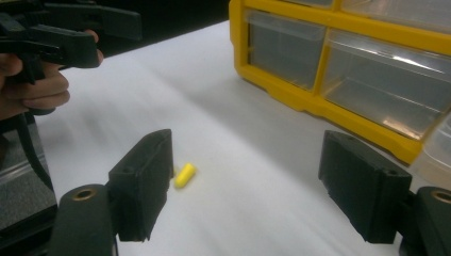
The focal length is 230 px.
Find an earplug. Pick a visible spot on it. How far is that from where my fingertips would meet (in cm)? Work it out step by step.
Where the fingertips would meet: at (243, 141), depth ~ 11.2 cm
Earplug: at (184, 175), depth ~ 22.0 cm
Ahead = object depth - fingertip depth = 22.0 - 11.2 = 10.8 cm
Right of the fingertips ~ -4.7 cm
Down from the fingertips ~ 3.9 cm
Total distance = sqrt(ahead**2 + right**2 + down**2) = sqrt(10.8**2 + (-4.7)**2 + 3.9**2) = 12.4 cm
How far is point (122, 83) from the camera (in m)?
0.373
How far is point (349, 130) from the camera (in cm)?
26.7
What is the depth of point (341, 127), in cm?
27.5
